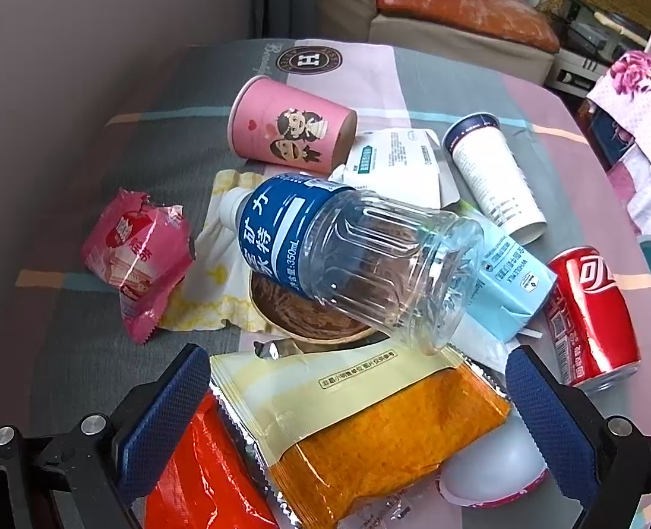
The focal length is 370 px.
Along the viewing direction, how far away is the red wrapper near (201,481), in centimetres? 14.5 centimeters.
does the bowl near (307,323) exceed 30 centimeters in distance from the camera No.
Compare the depth of the pink wrapper near (138,255) and the white tube near (498,178); which is closer to the camera? The pink wrapper.
How far is the red can near (593,320) away from the orange packet near (385,433), in centimetres? 14.8 centimeters.
